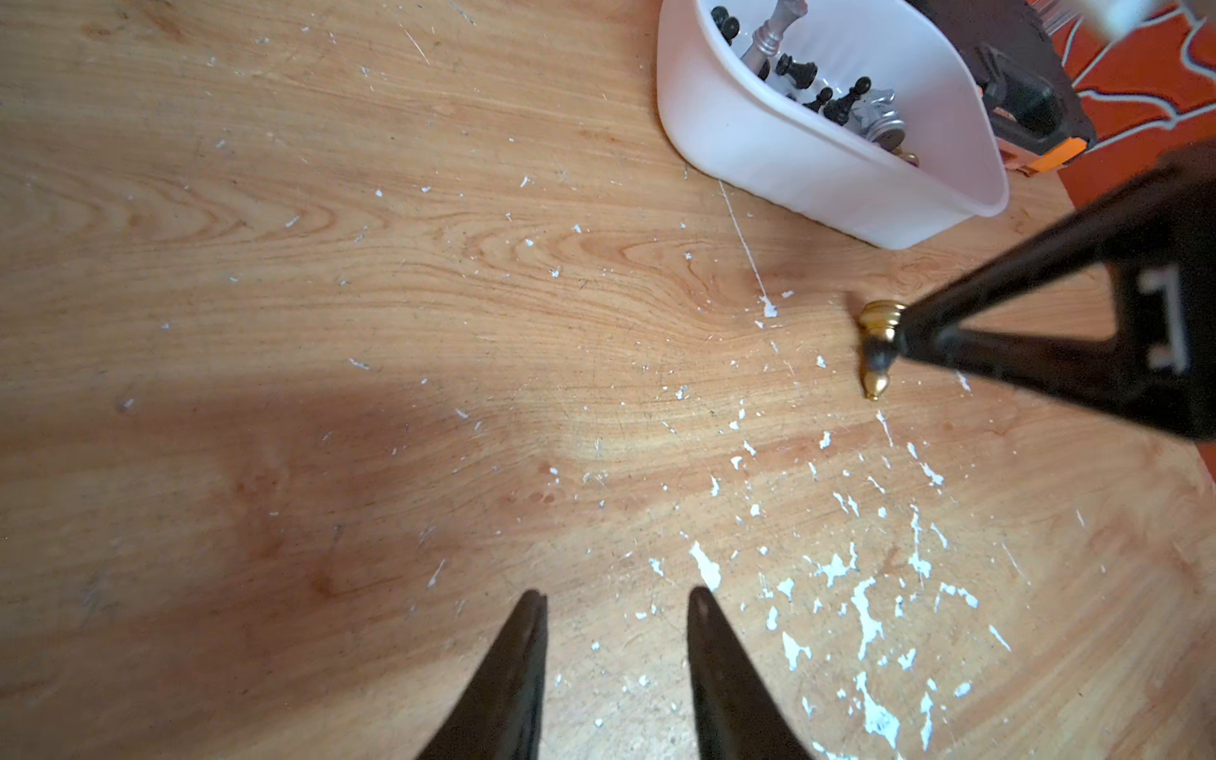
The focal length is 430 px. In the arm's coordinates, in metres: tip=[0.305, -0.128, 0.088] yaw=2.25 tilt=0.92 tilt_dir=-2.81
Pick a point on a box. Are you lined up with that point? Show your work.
Box: pixel (789, 154)
Spot straight below the gripper: (536, 584)
Error right in the picture ≈ 0.117 m
Error up in the picture ≈ 0.199 m
Picture right, in the arm's axes = (cos(yaw), sin(yaw)) = (cos(2.25), sin(2.25)) = (-0.628, 0.778)
Picture up, in the arm's axes = (-sin(yaw), cos(yaw)) = (-0.778, -0.628)
Move = error right × picture right + error up × picture up = 0.117 × (-0.628, 0.778) + 0.199 × (-0.778, -0.628) = (-0.228, -0.034) m
Target = tip + move = (0.305, -0.128) + (-0.228, -0.034) = (0.077, -0.162) m
Distance to move = √((-0.228)² + (-0.034)²) = 0.231 m
Lined up (within 0.02 m)? 0.231 ≥ 0.02, so no
